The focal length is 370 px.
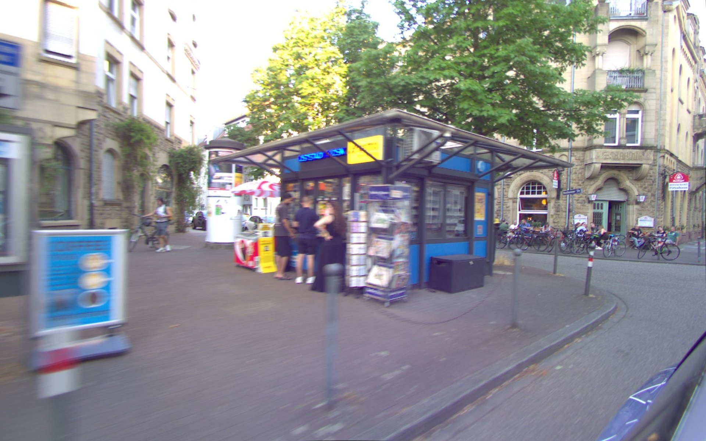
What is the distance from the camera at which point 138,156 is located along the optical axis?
16525 mm

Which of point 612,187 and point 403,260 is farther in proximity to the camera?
point 612,187

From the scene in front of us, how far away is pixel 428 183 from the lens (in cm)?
683

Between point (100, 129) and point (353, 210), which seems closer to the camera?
point (353, 210)

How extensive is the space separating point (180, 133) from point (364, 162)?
20555mm

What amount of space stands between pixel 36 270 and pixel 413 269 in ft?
17.5

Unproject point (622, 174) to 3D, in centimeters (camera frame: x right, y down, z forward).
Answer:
(1507, -223, 2007)

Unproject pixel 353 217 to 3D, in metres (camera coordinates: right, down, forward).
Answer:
(0.09, 0.01, 6.00)

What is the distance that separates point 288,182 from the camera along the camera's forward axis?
8.82 meters

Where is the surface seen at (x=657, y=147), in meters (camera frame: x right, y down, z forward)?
(16.54, -3.53, 19.52)

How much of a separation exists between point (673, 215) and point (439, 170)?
23.2 metres

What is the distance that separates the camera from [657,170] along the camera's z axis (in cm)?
1982

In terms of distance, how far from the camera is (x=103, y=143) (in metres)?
14.4

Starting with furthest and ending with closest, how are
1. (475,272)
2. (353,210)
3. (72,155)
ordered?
(72,155) → (475,272) → (353,210)

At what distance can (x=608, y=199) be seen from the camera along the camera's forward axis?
20572 mm

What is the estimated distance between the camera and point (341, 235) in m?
6.48

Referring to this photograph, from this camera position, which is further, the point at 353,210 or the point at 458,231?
the point at 458,231

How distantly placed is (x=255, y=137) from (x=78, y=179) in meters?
8.34

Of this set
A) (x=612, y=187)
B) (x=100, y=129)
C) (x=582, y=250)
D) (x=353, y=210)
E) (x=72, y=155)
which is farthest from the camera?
(x=612, y=187)

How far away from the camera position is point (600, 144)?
19.3m

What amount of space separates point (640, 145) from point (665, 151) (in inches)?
81.7

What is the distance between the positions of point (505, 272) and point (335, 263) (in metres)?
4.88

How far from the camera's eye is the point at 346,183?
23.7 feet
